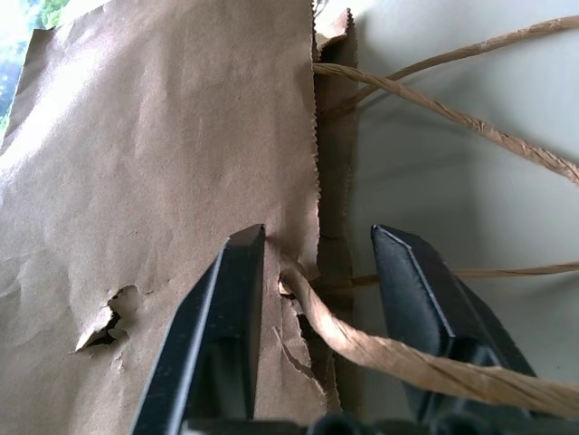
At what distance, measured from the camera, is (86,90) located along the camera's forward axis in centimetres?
15.1

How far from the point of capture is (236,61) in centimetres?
12.8

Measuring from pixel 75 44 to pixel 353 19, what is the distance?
0.13 meters

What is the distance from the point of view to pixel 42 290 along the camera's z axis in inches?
5.01

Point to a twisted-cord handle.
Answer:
[380, 350]

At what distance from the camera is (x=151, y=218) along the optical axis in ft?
0.41

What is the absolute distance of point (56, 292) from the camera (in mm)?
126

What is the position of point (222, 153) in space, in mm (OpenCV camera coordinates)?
(-23, -23, 120)

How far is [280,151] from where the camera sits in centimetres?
11.6

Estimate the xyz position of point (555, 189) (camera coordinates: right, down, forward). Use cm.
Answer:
(7.4, -0.9, 10.0)

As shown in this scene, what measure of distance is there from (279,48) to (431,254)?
9.0cm

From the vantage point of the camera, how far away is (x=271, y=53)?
0.414 feet

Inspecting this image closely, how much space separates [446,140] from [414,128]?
0.040 ft

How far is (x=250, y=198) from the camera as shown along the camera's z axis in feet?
0.37

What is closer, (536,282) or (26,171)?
(536,282)

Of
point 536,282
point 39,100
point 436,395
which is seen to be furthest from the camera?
point 39,100

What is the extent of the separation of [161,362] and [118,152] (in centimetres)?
9.7

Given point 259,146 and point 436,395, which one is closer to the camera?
point 436,395
